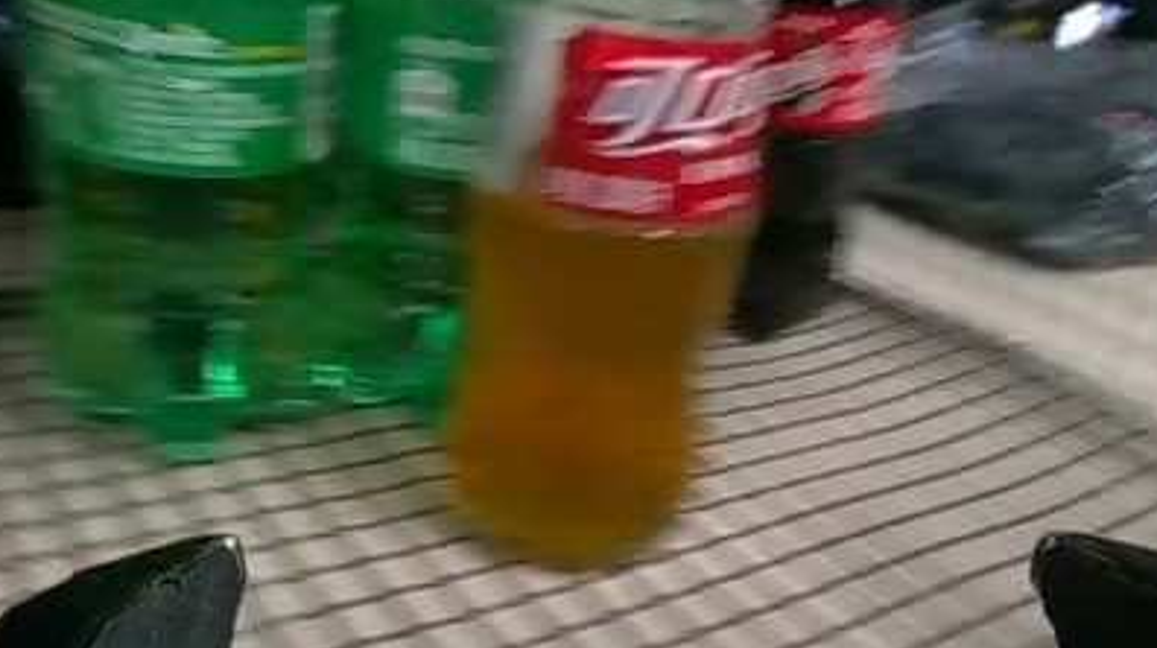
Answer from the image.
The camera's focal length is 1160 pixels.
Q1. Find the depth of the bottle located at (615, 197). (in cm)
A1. around 21.0 cm

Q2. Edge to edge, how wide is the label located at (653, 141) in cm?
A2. around 3.7 cm

